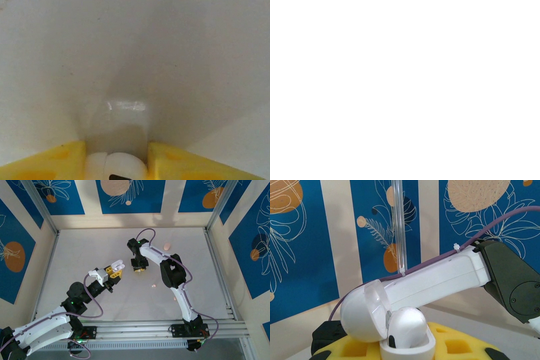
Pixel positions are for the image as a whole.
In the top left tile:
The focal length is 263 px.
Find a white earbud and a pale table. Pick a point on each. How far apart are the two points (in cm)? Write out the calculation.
White earbud: pixel (116, 178), depth ≈ 8.2 cm
Pale table: pixel (181, 0), depth ≈ 6.8 cm
Difference across the image ≈ 5.5 cm
Depth difference = 8.2 − 6.8 = 1.4 cm
Distance = √(difference across the image² + depth difference²) = √(5.5² + 1.4²) = 5.7 cm
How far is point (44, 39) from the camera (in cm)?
7.5
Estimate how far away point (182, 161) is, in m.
0.074
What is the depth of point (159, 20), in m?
0.071
